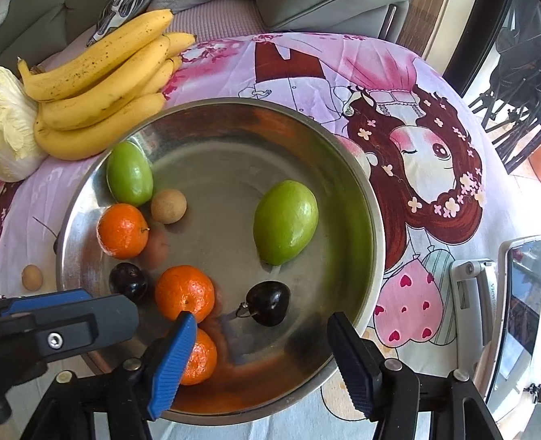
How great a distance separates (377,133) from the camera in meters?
0.211

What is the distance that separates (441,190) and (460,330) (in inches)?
4.80

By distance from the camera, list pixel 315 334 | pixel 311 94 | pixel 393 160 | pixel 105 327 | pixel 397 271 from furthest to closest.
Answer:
pixel 311 94, pixel 393 160, pixel 397 271, pixel 315 334, pixel 105 327

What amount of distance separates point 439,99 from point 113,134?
1.280 ft

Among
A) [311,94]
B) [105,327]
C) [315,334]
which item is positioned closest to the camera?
[105,327]

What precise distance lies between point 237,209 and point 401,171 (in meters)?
0.143

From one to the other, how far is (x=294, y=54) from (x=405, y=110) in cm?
15.8

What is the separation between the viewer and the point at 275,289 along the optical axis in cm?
14.2

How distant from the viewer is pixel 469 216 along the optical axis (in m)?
0.177

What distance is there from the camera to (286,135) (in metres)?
0.190

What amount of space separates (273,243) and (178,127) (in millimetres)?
136

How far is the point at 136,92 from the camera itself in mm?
210

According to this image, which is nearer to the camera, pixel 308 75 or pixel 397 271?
pixel 397 271

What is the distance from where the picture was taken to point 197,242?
177 millimetres

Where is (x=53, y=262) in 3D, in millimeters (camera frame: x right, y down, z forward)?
(-208, 33, 169)

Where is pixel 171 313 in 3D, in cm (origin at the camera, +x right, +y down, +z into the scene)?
(-5.8, 5.4, 13.1)

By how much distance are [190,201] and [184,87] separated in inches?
6.45

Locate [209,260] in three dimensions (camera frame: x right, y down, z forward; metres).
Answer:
(-0.043, 0.029, 0.172)

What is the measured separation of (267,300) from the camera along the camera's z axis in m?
0.138

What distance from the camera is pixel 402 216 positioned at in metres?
0.177

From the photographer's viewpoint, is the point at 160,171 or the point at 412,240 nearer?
the point at 412,240

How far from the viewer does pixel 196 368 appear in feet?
0.385

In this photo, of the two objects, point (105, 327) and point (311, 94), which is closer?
point (105, 327)
